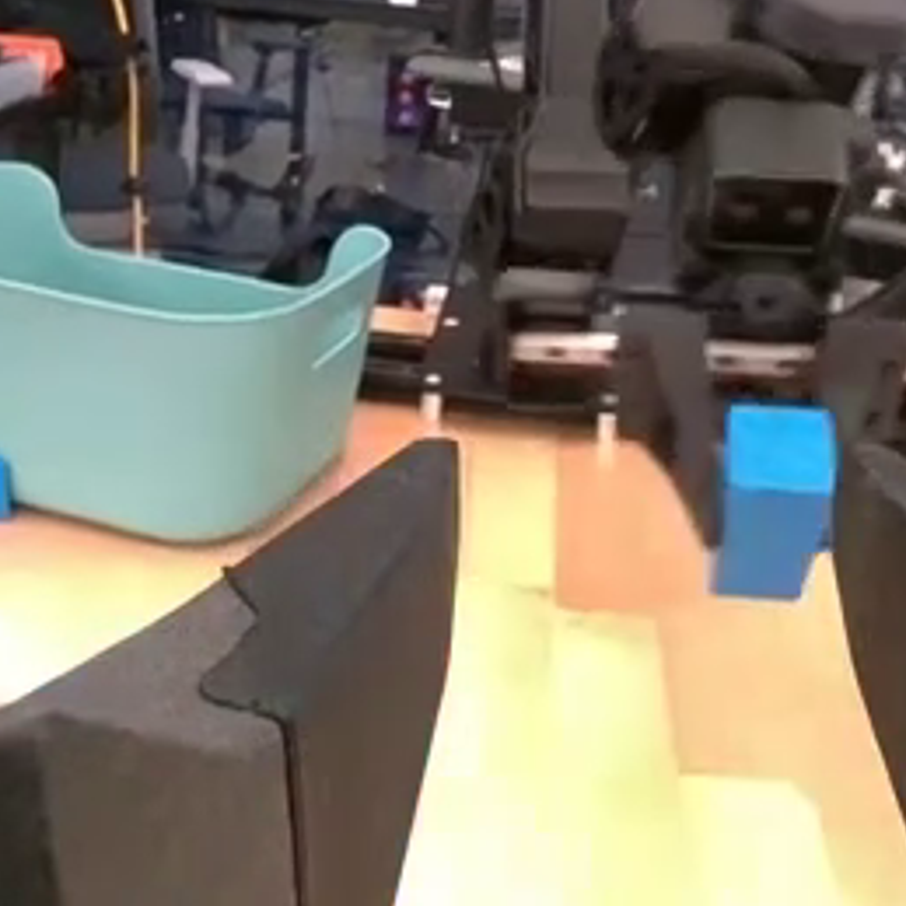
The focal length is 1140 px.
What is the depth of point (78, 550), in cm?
49.5
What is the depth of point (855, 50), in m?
0.41
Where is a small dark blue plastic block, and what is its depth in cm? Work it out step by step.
Location: (781, 442)
Endpoints: (770, 595), (784, 407)
Span in the image = sqrt((784 - 770)^2 + (595 - 407)^2) = 189 px
Physical span ≈ 6.4 cm
Distance from the camera = focal length * physical span / span in the image = 1140 * 6.4 / 189 = 38.6 cm
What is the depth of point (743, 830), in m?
0.39
